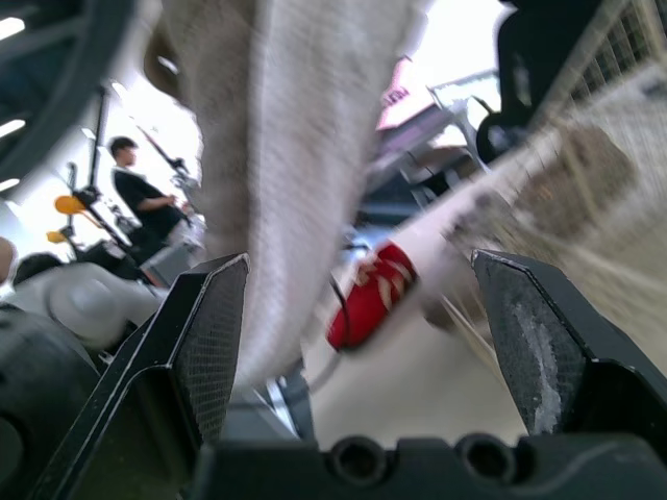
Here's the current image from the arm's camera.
Query: For my depth test, please say which of pixel (188, 457) and pixel (391, 314) is the farther object.
Result: Pixel (391, 314).
Query: How far off is pixel (300, 388) from whoever took this picture in centimeters? A rough figure will do. Spell it out.
Result: Fifty-six centimetres.
Query: Estimate depth: pixel (230, 330). Give it in centimeters. A rough figure will do. Spell it out.
Result: Nine centimetres.
Query: Are the camera and pixel (172, 442) separated by more than 5 centimetres? Answer yes or no.
Result: Yes.
Query: What's the camera's distance to pixel (399, 232) in centimeters? A rough figure will do. Spell it out.
Result: Seventy-four centimetres.
